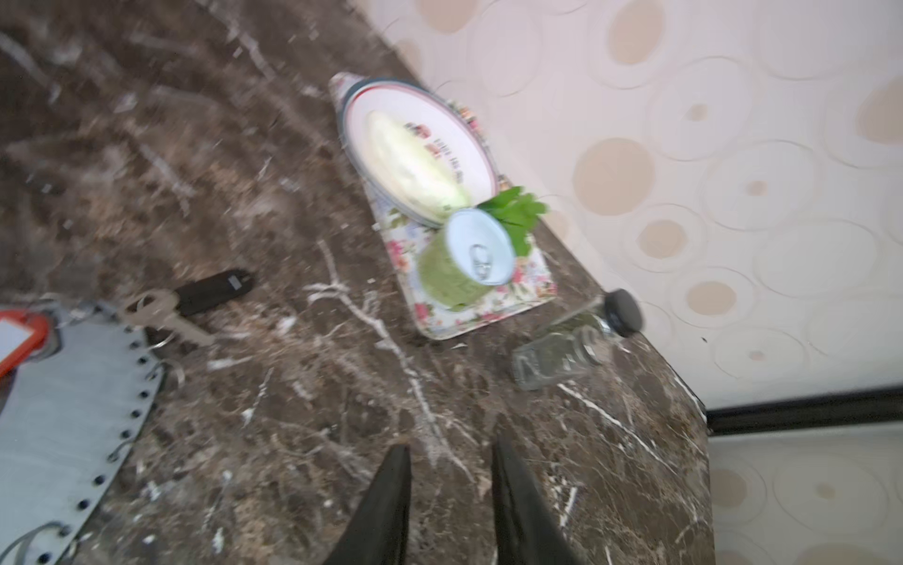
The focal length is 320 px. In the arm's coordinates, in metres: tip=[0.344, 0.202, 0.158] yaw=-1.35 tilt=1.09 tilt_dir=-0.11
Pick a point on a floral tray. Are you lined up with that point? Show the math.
Floral tray: at (531, 289)
Going straight down, the gripper lands at: (322, 469)
Gap right in the image ~ 0.218 m
Gap up in the image ~ 0.187 m
Image right, in the arm's axes = (cos(yaw), sin(yaw)) = (cos(-1.35), sin(-1.35)) = (0.219, -0.976)
Image up, in the arm's axes = (-sin(yaw), cos(yaw)) = (0.976, 0.219)
Move = gap right * image right + gap up * image up = 0.218 * (0.219, -0.976) + 0.187 * (0.976, 0.219) = (0.230, -0.172) m
New position = tip + move = (0.344, 0.202) + (0.230, -0.172) = (0.574, 0.030) m
Length of the move = sqrt(0.230**2 + (-0.172)**2) = 0.287 m
Lined up (within 0.02 m)? 0.287 >= 0.02, so no
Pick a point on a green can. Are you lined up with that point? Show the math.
Green can: at (465, 262)
Going straight down, the gripper lands at: (322, 469)
Gap right in the image ~ 0.075 m
Gap up in the image ~ 0.143 m
Image right, in the arm's axes = (cos(yaw), sin(yaw)) = (cos(-1.35), sin(-1.35)) = (0.219, -0.976)
Image up, in the arm's axes = (-sin(yaw), cos(yaw)) = (0.976, 0.219)
Move = gap right * image right + gap up * image up = 0.075 * (0.219, -0.976) + 0.143 * (0.976, 0.219) = (0.156, -0.042) m
New position = tip + move = (0.344, 0.202) + (0.156, -0.042) = (0.500, 0.160) m
Length of the move = sqrt(0.156**2 + (-0.042)**2) = 0.162 m
Lined up (within 0.02 m)? 0.162 >= 0.02, so no
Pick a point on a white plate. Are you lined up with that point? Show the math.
White plate: at (393, 97)
Going straight down, the gripper lands at: (322, 469)
Gap right in the image ~ 0.007 m
Gap up in the image ~ 0.363 m
Image right, in the arm's axes = (cos(yaw), sin(yaw)) = (cos(-1.35), sin(-1.35)) = (0.219, -0.976)
Image up, in the arm's axes = (-sin(yaw), cos(yaw)) = (0.976, 0.219)
Move = gap right * image right + gap up * image up = 0.007 * (0.219, -0.976) + 0.363 * (0.976, 0.219) = (0.356, 0.073) m
New position = tip + move = (0.344, 0.202) + (0.356, 0.073) = (0.700, 0.275) m
Length of the move = sqrt(0.356**2 + 0.073**2) = 0.363 m
Lined up (within 0.02 m)? 0.363 >= 0.02, so no
